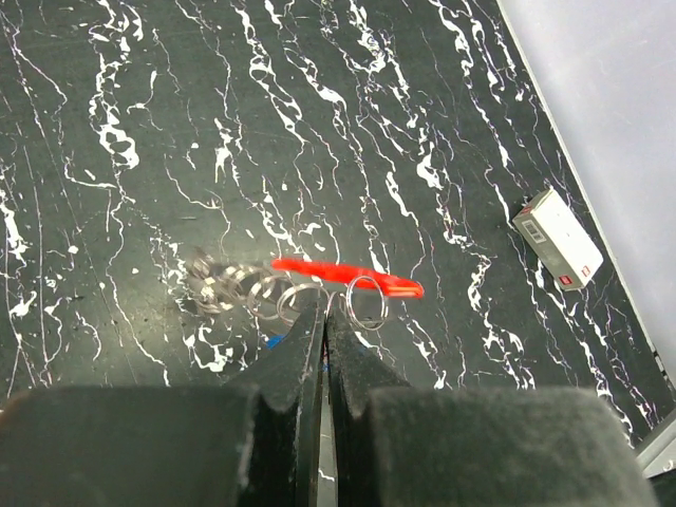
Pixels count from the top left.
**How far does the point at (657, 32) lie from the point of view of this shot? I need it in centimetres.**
48.3

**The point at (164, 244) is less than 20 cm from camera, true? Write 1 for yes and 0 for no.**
0

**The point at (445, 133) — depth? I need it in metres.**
0.498

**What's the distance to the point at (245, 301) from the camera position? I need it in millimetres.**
371

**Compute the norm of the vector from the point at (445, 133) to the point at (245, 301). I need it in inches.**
12.3

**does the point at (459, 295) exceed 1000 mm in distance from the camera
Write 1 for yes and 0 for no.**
0

